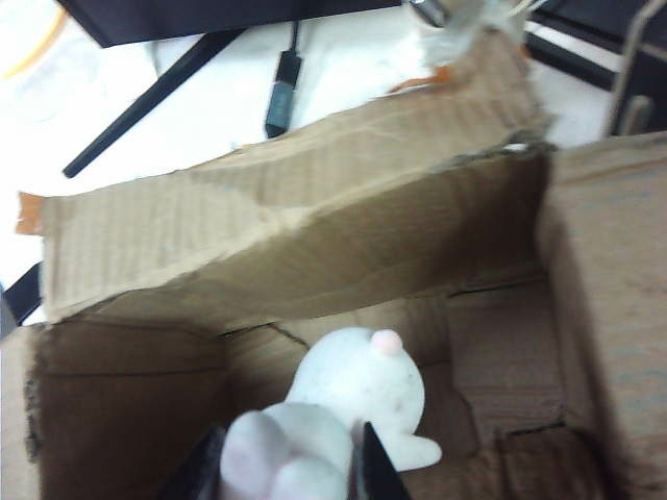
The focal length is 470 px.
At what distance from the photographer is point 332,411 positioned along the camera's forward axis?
0.103 metres

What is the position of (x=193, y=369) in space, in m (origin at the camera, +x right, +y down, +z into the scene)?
(-0.081, 0.067, 0.263)

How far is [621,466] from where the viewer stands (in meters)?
0.118

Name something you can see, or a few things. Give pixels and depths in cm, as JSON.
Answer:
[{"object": "doll", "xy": [345, 410], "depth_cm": 10.4}]

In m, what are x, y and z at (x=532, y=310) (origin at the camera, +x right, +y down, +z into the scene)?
(0.098, 0.032, 0.242)

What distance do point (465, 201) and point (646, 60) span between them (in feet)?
0.405

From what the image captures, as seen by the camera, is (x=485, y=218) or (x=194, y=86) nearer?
(x=485, y=218)

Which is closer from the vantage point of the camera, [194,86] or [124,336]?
[124,336]

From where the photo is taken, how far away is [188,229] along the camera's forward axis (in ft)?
0.593

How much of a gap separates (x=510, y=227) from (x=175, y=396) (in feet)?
0.600

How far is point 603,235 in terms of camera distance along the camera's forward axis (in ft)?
0.397

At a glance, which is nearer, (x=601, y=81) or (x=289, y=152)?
(x=289, y=152)

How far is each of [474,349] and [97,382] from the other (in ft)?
0.588

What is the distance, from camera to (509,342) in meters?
0.241

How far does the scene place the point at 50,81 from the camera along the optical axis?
53.6 centimetres

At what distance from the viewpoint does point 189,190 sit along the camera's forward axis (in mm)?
190

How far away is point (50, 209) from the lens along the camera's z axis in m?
0.204

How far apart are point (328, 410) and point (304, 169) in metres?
0.095
